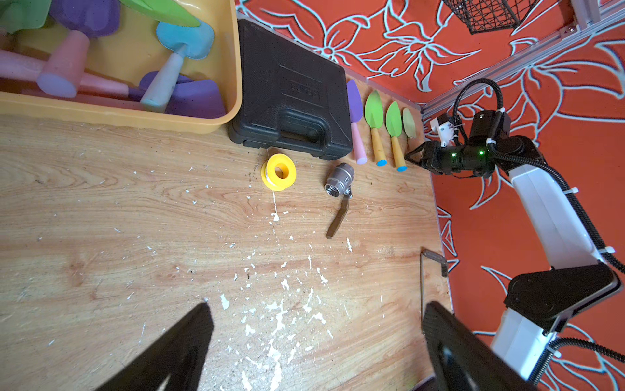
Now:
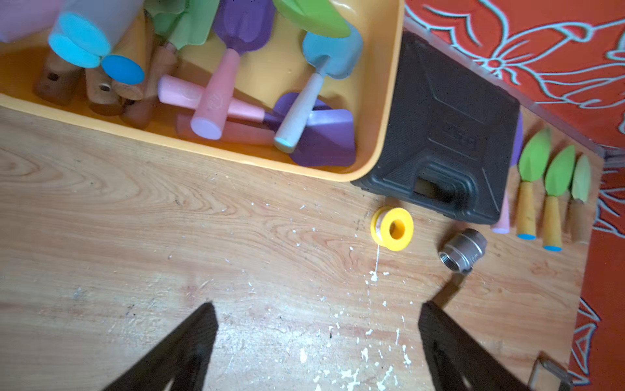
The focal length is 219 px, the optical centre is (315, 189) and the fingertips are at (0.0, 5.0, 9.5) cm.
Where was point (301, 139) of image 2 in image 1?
[170, 103]
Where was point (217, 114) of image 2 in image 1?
[68, 72]
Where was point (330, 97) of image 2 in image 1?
[193, 74]
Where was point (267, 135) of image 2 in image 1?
[134, 103]
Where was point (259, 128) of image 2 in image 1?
[124, 100]
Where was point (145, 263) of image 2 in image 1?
[4, 252]
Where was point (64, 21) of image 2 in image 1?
out of view
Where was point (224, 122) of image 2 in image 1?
[79, 86]
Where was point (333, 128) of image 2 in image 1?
[200, 96]
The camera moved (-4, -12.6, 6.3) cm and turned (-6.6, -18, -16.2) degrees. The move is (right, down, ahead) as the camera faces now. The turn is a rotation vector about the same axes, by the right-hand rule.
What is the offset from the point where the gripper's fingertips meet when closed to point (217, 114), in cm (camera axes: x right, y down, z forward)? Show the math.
In image 1: (68, 72)
Lens distortion: small
With the camera's turn undone = (68, 72) rotated by (6.6, 18, 16.2) degrees = (210, 22)
Shift in y = 22 - 114 = -92 px
Pixels from centre = 22 - 189 = -167 px
Depth = (focal length * move down - pixels from centre * move ahead) / shift = (219 * (-12.6) - (-167) * 6.3) / (-92) = (-2759.4 - (-1052.1)) / (-92) = -1707.3 / (-92) = 18.6 cm
Right of the camera ≈ -8.3 cm
Down from the camera ≈ -5.9 cm
Offset = (right, down, depth) - fingertips = (-8.3, -5.9, 18.6) - (0.0, 5.0, 9.5) = (-8.3, -10.9, 9.1) cm
Between the fingers? no
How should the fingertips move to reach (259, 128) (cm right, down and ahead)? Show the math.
In image 1: (124, 100)
Lens distortion: small
With the camera's turn undone = (124, 100) rotated by (6.6, 18, 16.2) degrees = (243, 52)
Shift in y = 52 - 128 = -76 px
Pixels from centre = 52 - 189 = -137 px
Depth = (focal length * move down - pixels from centre * move ahead) / shift = (219 * (-12.6) - (-137) * 6.3) / (-76) = (-2759.4 - (-863.1)) / (-76) = -1896.3 / (-76) = 25.0 cm
Right of the camera ≈ -6.5 cm
Down from the camera ≈ -6.5 cm
Offset = (right, down, depth) - fingertips = (-6.5, -6.5, 25.0) - (0.0, 5.0, 9.5) = (-6.5, -11.5, 15.5) cm
Between the fingers? no
